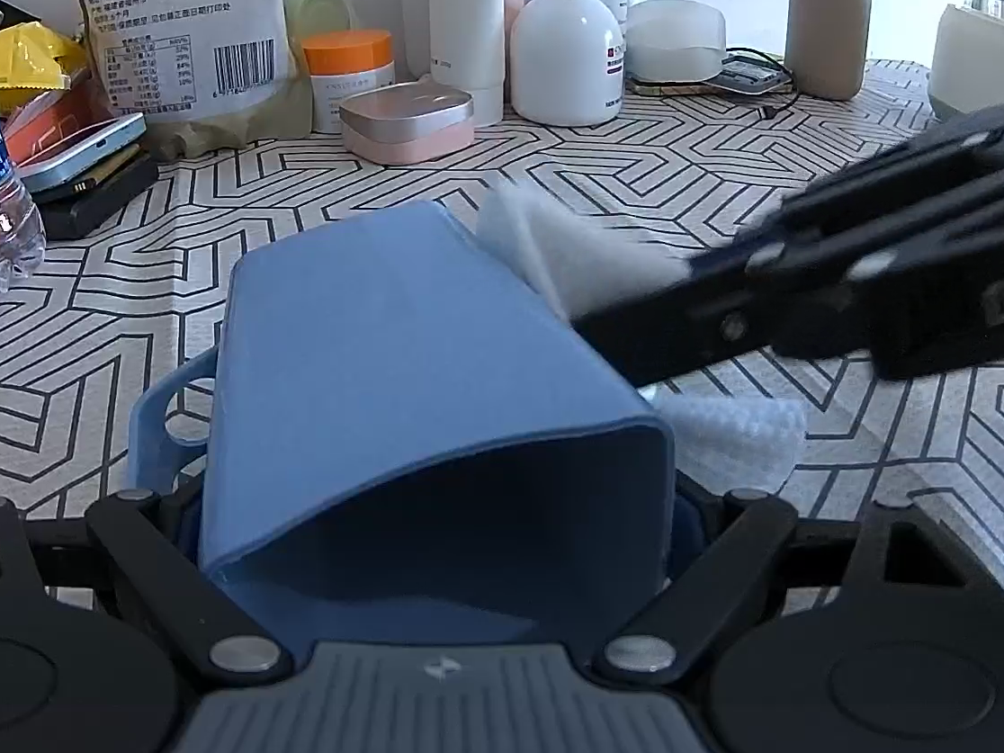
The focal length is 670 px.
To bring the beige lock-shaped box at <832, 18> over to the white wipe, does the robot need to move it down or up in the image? down
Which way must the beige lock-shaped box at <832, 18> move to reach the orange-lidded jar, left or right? left
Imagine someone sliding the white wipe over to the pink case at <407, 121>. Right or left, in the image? left
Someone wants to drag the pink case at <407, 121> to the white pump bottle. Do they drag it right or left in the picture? right
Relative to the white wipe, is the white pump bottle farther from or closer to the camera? farther
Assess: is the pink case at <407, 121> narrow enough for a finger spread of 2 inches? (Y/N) N
